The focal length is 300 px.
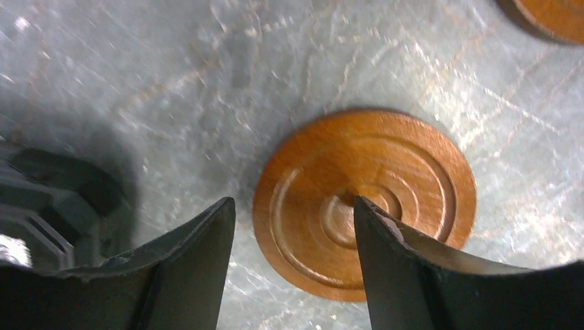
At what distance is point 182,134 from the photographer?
144 millimetres

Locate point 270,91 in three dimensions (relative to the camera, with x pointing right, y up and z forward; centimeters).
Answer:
(-1.2, 3.4, 13.5)

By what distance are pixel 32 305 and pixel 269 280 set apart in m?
0.151

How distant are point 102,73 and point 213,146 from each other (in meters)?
0.059

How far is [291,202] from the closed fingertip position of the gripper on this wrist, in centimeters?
0.4

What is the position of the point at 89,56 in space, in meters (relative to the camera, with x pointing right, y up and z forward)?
(-0.092, 0.049, 0.131)

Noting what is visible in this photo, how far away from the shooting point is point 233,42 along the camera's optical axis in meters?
0.128

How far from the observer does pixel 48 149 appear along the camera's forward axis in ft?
0.491

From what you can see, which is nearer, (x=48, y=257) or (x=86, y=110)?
(x=48, y=257)

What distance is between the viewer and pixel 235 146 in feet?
0.480

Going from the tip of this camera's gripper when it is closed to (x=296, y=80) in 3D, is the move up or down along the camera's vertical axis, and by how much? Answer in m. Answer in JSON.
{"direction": "up", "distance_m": 0.057}

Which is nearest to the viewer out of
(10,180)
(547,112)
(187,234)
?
(187,234)

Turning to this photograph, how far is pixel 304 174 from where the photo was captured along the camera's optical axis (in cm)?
14.8

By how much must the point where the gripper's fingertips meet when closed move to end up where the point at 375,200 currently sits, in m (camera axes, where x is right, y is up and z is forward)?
(0.042, 0.001, 0.001)

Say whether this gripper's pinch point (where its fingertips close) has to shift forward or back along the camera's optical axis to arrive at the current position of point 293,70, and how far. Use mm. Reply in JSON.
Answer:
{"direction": "back", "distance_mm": 18}

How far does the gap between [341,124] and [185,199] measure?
0.091m

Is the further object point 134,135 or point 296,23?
point 134,135

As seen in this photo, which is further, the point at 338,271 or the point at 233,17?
the point at 338,271

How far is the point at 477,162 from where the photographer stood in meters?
0.146

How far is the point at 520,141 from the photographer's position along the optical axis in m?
0.141

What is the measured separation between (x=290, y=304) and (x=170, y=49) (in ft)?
0.518

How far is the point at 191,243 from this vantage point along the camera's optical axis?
87mm

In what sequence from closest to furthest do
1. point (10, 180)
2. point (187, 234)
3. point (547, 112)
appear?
1. point (187, 234)
2. point (10, 180)
3. point (547, 112)

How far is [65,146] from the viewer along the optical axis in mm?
149

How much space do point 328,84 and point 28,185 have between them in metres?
0.128

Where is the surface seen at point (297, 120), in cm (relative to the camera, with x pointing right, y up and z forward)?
(0.0, 2.1, 14.0)
